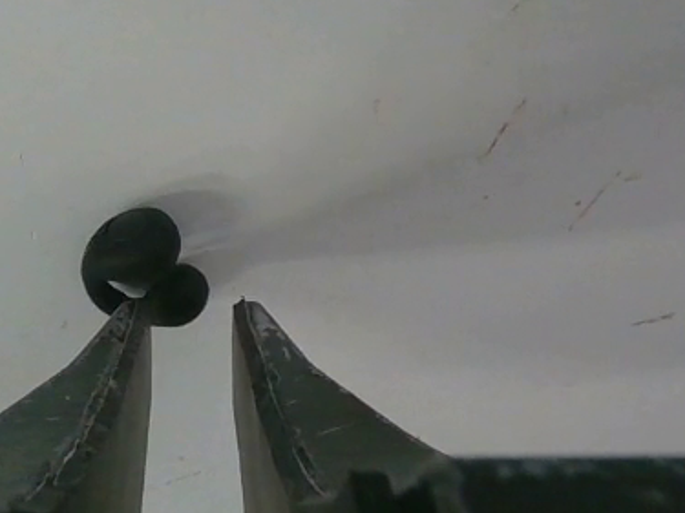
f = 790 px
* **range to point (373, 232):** 16.9cm.
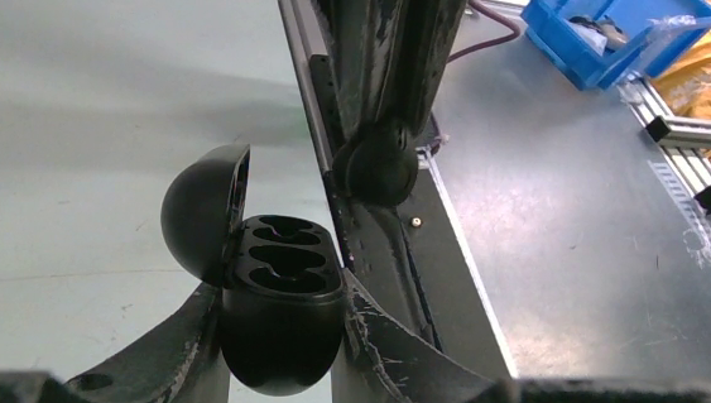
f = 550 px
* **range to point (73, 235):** 40.0cm.
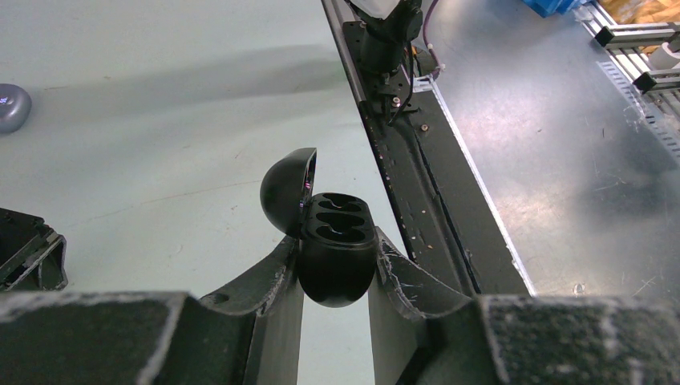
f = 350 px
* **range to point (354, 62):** 53.1cm.
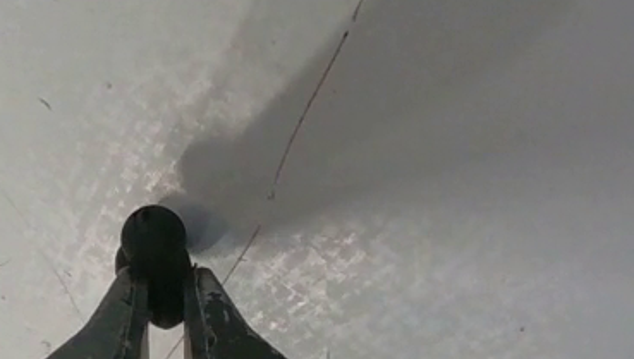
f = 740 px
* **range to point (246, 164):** 13.6cm.
